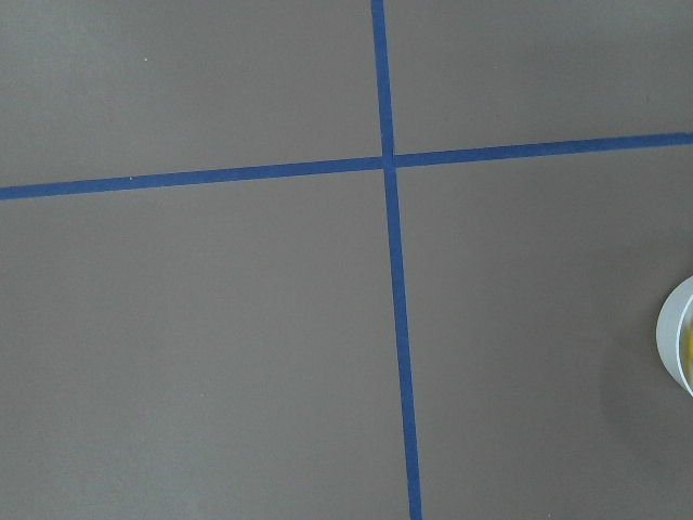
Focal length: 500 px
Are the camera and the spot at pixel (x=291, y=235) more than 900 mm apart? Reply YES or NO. NO.
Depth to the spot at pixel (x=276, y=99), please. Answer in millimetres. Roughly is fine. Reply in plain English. The camera is 404 mm from the spot at pixel (x=276, y=99).
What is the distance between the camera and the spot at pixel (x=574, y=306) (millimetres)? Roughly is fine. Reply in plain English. Around 403 mm.
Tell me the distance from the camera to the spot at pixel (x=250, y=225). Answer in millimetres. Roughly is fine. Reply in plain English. It's roughly 408 mm from the lens.
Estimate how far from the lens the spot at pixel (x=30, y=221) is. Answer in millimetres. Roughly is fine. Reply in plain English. It's about 412 mm away.
